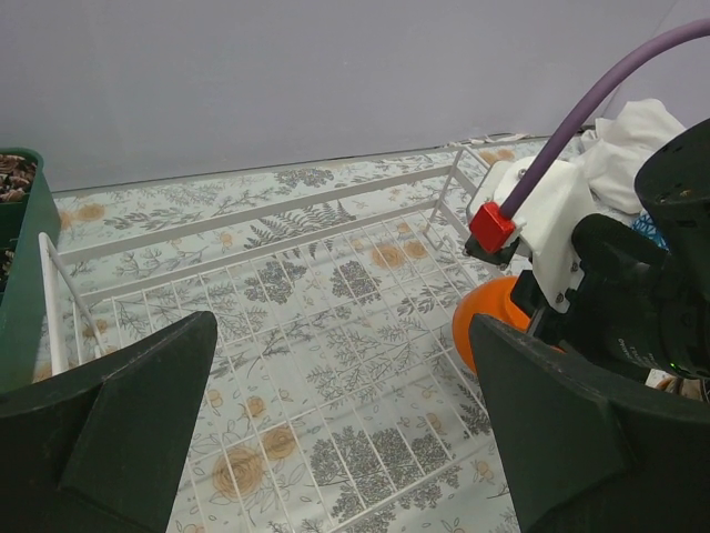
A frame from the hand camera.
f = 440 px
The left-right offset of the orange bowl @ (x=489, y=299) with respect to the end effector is 13.0 cm to the right.
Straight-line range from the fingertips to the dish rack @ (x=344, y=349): 29.8 cm.
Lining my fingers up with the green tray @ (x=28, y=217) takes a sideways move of 28.3 cm to the left.
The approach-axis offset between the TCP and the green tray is 19.8 cm.
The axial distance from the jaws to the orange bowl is 15.0 cm.
